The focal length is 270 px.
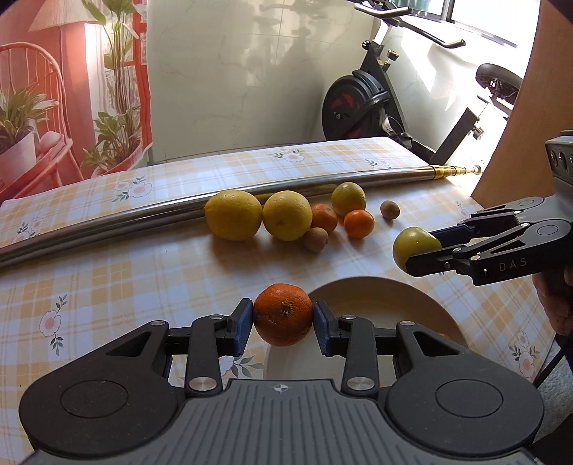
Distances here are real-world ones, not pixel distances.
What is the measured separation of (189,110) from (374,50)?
93.6cm

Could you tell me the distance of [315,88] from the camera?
1.38m

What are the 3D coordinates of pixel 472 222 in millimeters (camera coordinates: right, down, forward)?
(187, -20, 212)

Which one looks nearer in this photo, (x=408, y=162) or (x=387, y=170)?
(x=387, y=170)

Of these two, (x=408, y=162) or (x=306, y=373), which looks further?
(x=408, y=162)

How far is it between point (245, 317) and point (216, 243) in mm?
184

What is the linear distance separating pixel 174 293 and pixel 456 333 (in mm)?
279

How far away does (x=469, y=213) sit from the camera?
1.359ft

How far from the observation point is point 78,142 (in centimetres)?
59.4

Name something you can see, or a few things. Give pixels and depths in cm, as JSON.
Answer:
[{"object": "orange-checked floral tablecloth", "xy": [107, 272], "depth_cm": 24.3}, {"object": "pale marble-look wall", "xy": [233, 72], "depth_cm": 112.9}]

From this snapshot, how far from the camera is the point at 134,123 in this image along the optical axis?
860 mm

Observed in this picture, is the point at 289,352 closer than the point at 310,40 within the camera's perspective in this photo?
Yes

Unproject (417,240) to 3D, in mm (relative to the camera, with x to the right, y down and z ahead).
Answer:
(111, -2, 198)

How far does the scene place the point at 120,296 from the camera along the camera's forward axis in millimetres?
227

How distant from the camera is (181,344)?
0.297ft

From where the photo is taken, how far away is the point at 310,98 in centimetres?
140.8

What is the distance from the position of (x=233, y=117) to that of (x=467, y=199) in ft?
3.99

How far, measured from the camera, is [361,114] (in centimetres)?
109.5
